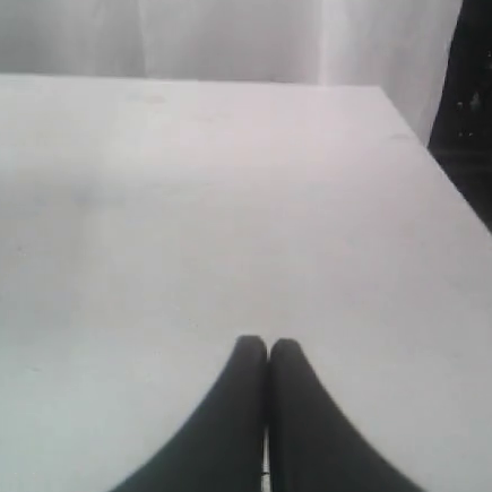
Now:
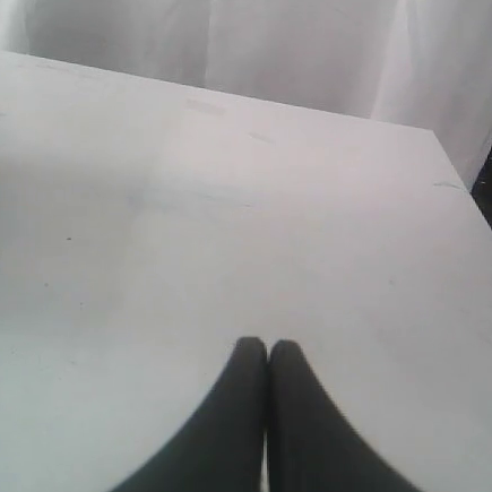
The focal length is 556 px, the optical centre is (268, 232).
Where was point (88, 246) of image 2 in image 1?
[41, 256]
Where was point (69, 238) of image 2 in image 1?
[20, 251]
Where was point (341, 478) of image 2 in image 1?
on the gripper
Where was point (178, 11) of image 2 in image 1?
[105, 4]
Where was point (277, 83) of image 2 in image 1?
[219, 61]
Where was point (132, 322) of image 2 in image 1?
[93, 325]
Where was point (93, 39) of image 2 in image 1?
[23, 45]
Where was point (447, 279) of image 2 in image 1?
[405, 232]
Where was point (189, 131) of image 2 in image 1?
[133, 124]
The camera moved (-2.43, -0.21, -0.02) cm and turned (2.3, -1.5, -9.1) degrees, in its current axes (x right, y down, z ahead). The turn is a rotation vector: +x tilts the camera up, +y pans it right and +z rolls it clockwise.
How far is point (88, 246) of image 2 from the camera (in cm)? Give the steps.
Match in image 1: (41, 256)
Lens distortion: small
With the camera's turn undone = (41, 256) rotated by (-2.3, 1.5, 9.1) degrees = (55, 243)
Disparity in x = 55 - 88 = -33 px
Pixels from centre = 55 - 268 = -213 px
Depth = (focal length * move right - pixels from centre * move ahead) / disparity = (556 * (-2.43) - (-213) * (-0.02)) / (-33) = (-1351.08 - 4.26) / (-33) = -1355.34 / (-33) = 41.1 cm
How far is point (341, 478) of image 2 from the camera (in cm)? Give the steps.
Match in image 1: it moves with the camera, so can't triangulate
Depth by eye ≈ 6.9 cm
